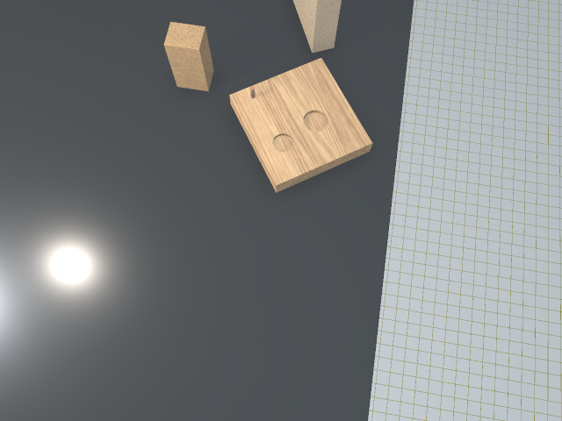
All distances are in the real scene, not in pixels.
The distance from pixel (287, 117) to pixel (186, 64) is 213 mm.
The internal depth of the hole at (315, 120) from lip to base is 9 mm.
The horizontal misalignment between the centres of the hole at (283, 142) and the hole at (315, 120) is 77 mm.
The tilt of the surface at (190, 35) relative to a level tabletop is 0°.
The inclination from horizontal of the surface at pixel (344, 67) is 0°.
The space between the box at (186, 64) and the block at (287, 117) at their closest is 54 mm.
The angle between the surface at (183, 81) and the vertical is 0°.
